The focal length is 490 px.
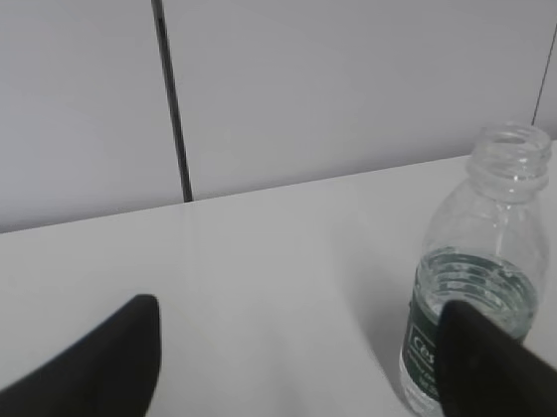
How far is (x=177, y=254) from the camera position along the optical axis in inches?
16.36

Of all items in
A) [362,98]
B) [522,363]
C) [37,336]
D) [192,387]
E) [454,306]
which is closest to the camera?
[522,363]

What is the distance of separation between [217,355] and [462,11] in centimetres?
38.0

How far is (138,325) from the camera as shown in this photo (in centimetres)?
10.4

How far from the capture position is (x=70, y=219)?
18.64 inches

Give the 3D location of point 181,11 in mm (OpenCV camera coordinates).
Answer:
(-76, -156, 385)

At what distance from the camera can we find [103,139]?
0.432 meters

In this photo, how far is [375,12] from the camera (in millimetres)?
433

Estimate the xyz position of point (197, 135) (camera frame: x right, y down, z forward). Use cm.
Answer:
(-7.5, -6.7, 45.1)

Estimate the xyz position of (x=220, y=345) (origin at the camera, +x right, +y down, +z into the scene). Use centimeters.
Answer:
(-3.9, 9.1, 33.3)

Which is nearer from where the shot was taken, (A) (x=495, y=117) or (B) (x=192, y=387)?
(B) (x=192, y=387)

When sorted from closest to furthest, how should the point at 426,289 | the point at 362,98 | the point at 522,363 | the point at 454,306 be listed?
1. the point at 522,363
2. the point at 454,306
3. the point at 426,289
4. the point at 362,98

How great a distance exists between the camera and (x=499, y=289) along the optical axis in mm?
225

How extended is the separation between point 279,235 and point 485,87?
0.286 m

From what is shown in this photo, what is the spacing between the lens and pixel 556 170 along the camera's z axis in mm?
509

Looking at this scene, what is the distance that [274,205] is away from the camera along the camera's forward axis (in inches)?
18.64

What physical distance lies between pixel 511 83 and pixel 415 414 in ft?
1.296

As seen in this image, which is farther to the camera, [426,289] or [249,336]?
[249,336]

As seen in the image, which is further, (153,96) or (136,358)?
(153,96)

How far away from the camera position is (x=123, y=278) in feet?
1.289

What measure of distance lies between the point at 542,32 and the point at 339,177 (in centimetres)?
26.0

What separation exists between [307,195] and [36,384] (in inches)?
16.26

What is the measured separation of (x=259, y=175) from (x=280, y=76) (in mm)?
105
